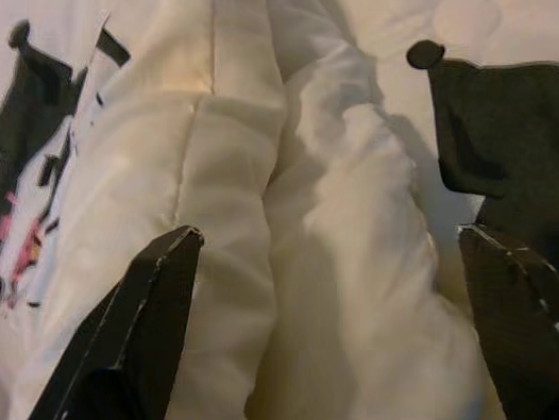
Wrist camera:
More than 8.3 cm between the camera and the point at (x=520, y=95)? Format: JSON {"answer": true}
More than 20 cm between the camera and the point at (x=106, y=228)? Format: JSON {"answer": false}
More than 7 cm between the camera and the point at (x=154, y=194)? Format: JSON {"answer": true}
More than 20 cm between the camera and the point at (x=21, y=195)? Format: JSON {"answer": true}
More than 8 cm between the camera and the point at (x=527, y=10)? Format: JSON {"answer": true}
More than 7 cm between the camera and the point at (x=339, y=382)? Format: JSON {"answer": true}
